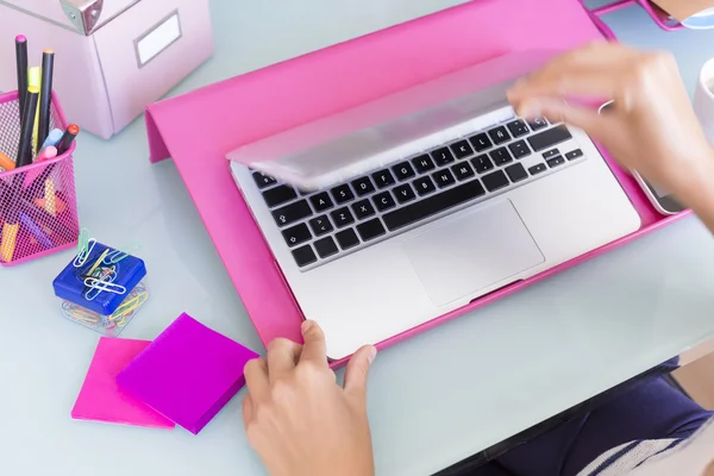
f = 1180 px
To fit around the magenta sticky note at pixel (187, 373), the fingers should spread 8.7 cm.
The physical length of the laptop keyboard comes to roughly 25.5 cm.
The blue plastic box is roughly 5.4 cm across.
